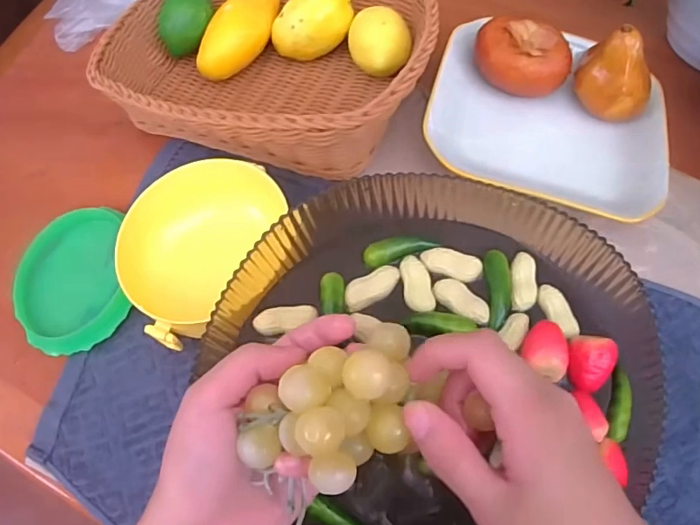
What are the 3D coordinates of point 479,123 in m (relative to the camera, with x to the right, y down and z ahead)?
(0.108, -0.117, 0.427)

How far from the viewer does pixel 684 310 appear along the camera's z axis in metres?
0.36

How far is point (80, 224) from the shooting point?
15.80 inches

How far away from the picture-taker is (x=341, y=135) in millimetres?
358

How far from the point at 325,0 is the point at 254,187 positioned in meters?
0.19

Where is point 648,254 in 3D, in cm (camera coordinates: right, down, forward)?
(24.0, -1.1, 38.3)

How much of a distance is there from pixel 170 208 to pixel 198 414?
0.627 feet

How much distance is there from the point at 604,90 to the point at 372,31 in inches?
7.92

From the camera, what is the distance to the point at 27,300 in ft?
1.30

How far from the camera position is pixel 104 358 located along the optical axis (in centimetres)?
38.1

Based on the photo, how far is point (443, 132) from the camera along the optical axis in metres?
0.41

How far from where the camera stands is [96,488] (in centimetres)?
33.9

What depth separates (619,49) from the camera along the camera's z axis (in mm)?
375

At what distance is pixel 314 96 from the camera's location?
46.9 centimetres

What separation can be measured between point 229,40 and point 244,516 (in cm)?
40.3

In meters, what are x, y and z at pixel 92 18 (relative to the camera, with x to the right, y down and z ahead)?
(-0.304, -0.307, 0.551)
